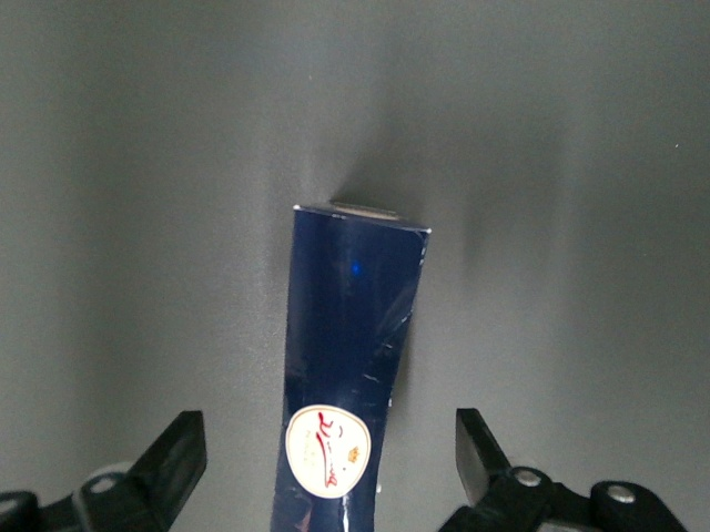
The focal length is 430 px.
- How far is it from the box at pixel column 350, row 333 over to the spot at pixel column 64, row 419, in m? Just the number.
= 0.242
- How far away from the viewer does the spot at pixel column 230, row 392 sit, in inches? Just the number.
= 10.4
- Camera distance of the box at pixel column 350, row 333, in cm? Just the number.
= 14.2
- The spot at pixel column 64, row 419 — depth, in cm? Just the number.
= 27.6
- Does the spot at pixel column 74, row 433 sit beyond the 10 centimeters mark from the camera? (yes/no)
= Yes.
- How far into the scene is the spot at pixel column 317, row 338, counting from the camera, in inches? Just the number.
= 5.7
